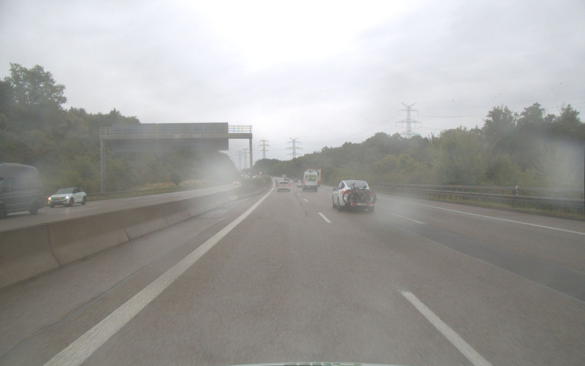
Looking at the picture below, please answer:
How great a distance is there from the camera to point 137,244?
12043 mm

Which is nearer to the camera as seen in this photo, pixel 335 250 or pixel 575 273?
pixel 575 273

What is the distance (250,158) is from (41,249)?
55.9 metres

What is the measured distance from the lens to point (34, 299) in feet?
21.0

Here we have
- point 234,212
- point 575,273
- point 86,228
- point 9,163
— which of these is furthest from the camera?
point 9,163

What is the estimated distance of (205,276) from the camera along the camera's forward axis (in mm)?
7894

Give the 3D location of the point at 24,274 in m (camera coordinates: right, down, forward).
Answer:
(-4.16, 1.37, 7.50)

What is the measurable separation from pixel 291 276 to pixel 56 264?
4.10 meters

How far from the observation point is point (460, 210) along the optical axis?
87.1 ft

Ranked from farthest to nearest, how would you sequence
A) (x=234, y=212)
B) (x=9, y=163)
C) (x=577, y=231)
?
(x=9, y=163), (x=234, y=212), (x=577, y=231)

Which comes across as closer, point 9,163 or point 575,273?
point 575,273

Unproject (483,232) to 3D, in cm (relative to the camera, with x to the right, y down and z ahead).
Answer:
(578, 154, 1527)

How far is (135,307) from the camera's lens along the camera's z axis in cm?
603

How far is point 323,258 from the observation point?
1000cm

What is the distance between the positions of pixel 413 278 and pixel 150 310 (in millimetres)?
4116

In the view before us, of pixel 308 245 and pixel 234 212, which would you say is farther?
pixel 234 212

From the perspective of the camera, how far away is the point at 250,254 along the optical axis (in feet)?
34.1

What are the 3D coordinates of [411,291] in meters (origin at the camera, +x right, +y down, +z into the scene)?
(1.58, 1.48, 6.84)

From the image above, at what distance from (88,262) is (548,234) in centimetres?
1247

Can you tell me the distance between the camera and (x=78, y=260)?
9.35m

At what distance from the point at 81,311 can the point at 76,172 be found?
265 feet

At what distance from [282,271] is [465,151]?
48.8 m

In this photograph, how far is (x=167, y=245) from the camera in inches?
474
